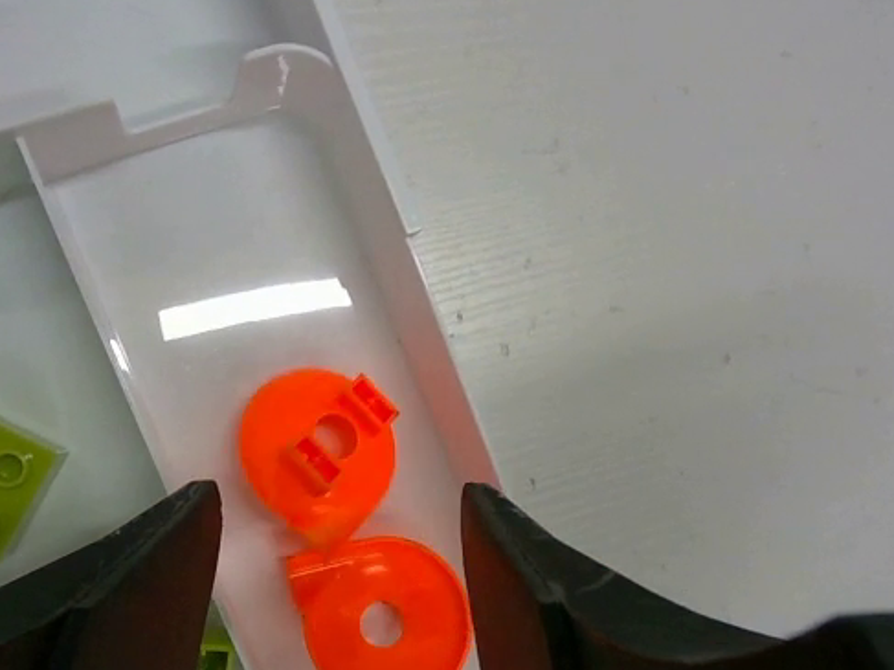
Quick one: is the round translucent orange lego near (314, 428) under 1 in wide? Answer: No
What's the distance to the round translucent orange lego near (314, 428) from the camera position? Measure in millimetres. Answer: It's roughly 199 mm from the lens.
